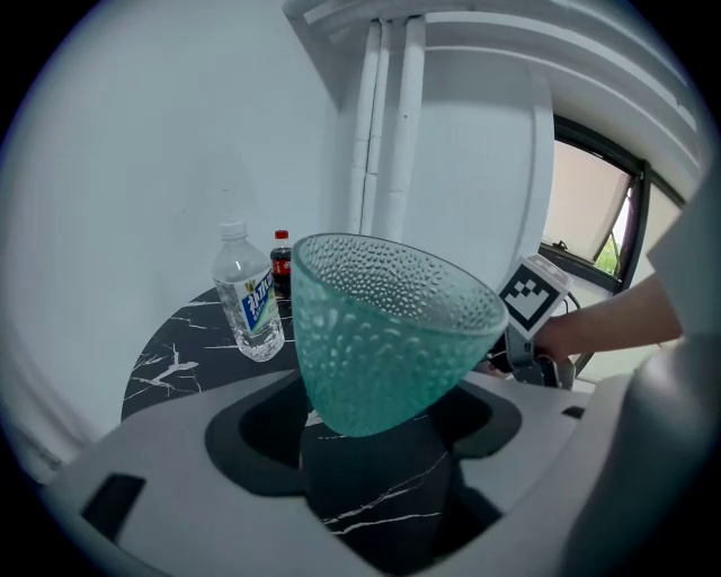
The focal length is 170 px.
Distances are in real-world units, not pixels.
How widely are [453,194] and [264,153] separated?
0.829 metres

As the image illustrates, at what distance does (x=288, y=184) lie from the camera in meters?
0.689

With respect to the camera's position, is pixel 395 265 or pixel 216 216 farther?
pixel 216 216

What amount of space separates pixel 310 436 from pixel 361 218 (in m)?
0.747

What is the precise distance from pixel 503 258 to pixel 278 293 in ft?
3.002

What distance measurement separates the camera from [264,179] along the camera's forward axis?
580mm

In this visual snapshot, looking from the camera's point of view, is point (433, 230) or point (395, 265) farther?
point (433, 230)

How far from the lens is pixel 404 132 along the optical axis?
19.73 inches

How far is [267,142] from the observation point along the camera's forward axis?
519 mm

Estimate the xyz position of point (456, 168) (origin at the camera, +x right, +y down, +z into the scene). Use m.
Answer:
(0.422, -0.533, 0.609)

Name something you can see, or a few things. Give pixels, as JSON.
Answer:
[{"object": "cup", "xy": [390, 334]}]

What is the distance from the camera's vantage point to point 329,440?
0.484ft

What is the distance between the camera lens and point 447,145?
1.923 ft

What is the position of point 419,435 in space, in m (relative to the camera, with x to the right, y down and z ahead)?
(0.067, 0.172, 0.155)

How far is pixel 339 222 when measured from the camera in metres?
0.862

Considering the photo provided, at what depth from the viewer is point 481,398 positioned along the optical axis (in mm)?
61

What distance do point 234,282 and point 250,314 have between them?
0.150 feet

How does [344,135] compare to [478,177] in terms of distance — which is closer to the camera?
[478,177]
